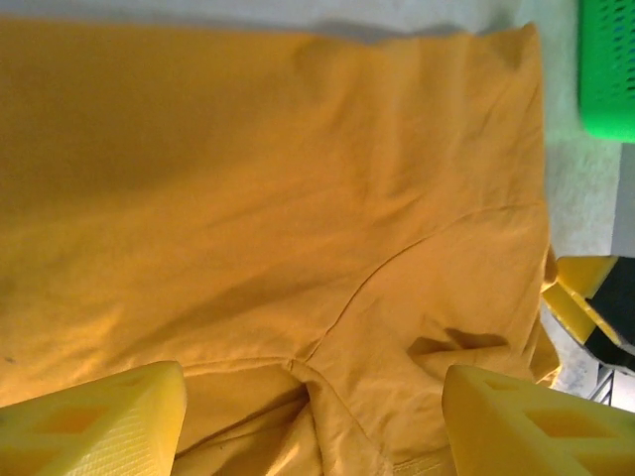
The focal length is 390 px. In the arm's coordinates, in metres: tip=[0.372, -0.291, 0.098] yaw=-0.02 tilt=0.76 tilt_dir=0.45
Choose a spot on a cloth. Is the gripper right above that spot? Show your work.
Cloth: pixel (301, 217)
Spot straight below the gripper: (194, 313)
Error right in the image ≈ 0.050 m
Error up in the image ≈ 0.034 m
Image right, in the arm's axes = (cos(yaw), sin(yaw)) = (cos(-0.02), sin(-0.02)) = (1.000, -0.020)
Image up, in the arm's axes = (-sin(yaw), cos(yaw)) = (0.020, 1.000)
Move = error right · image right + error up · image up = 0.050 · (1.000, -0.020) + 0.034 · (0.020, 1.000) = (0.051, 0.033) m
Target = tip + move = (0.372, -0.291) + (0.051, 0.033) = (0.423, -0.258) m
Length of the move = √(0.051² + 0.033²) = 0.061 m
Lined up (within 0.02 m)? 0.061 ≥ 0.02, so no
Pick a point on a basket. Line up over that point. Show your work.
Basket: pixel (607, 20)
Spot straight below the gripper: (194, 313)
Error right in the image ≈ 0.348 m
Error up in the image ≈ 0.185 m
Image right, in the arm's axes = (cos(yaw), sin(yaw)) = (cos(-0.02), sin(-0.02)) = (1.000, -0.020)
Image up, in the arm's axes = (-sin(yaw), cos(yaw)) = (0.020, 1.000)
Move = error right · image right + error up · image up = 0.348 · (1.000, -0.020) + 0.185 · (0.020, 1.000) = (0.352, 0.178) m
Target = tip + move = (0.372, -0.291) + (0.352, 0.178) = (0.724, -0.113) m
Length of the move = √(0.352² + 0.178²) = 0.394 m
Lined up already (within 0.02 m)? 0.394 ≥ 0.02, so no
